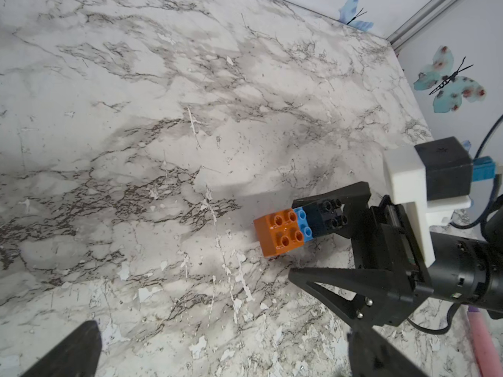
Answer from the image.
Hey, how wide's the orange brick?
[A] 2.1 cm
[B] 6.8 cm
[C] 3.7 cm
C
Compute the depth of the orange brick in camera coordinates.
[A] 33.4 cm
[B] 49.9 cm
[C] 15.0 cm
[D] 22.4 cm
D
